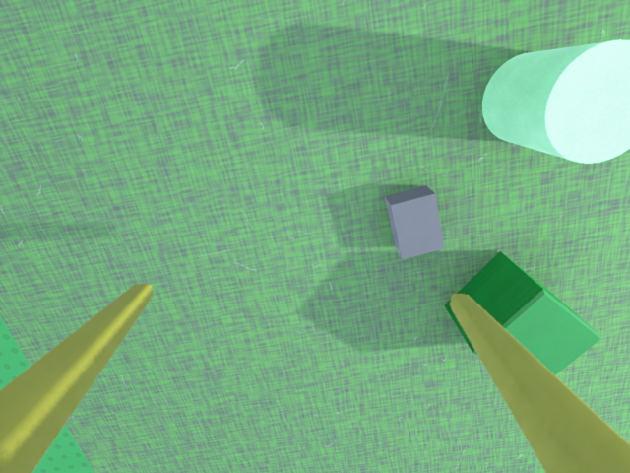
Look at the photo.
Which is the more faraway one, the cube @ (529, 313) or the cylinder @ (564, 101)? the cube
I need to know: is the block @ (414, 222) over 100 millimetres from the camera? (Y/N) Y
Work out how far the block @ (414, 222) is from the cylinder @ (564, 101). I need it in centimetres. approximately 7.5 centimetres
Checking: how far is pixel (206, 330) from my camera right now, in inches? approximately 8.6 inches
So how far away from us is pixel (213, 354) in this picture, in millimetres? approximately 225 millimetres
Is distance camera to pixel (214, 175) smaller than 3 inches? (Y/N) N
